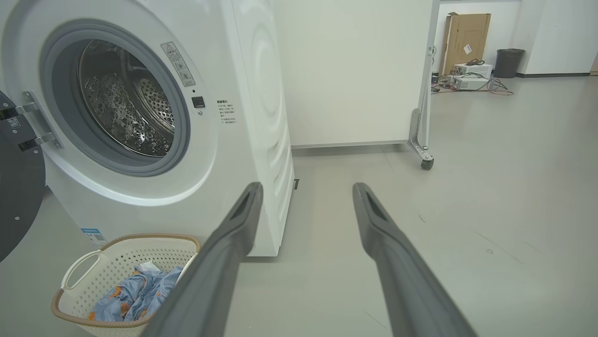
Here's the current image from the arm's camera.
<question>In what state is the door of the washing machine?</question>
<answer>Wide open</answer>
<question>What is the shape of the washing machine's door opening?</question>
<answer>The door opening is round.</answer>
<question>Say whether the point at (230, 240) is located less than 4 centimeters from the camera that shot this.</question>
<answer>nope</answer>
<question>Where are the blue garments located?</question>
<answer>The blue garments are in the basket next to the washing machine.</answer>
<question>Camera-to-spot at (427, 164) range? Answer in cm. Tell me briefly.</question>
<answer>Estimated at 99.3 centimeters.</answer>
